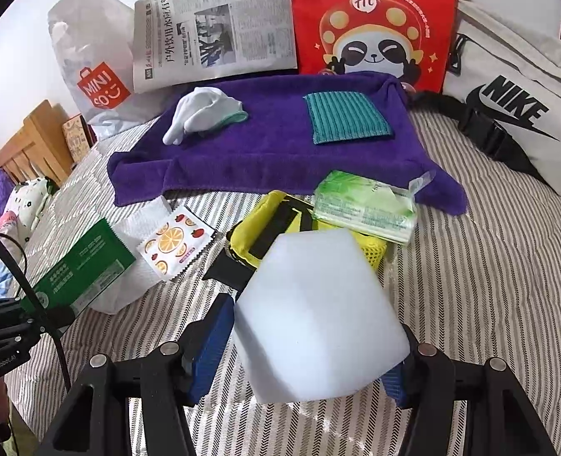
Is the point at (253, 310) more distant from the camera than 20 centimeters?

no

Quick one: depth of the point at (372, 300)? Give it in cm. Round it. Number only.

9

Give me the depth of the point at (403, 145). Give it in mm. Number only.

227

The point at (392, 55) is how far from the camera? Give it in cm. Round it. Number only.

28

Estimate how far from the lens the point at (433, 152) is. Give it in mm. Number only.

252

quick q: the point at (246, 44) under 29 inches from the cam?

yes

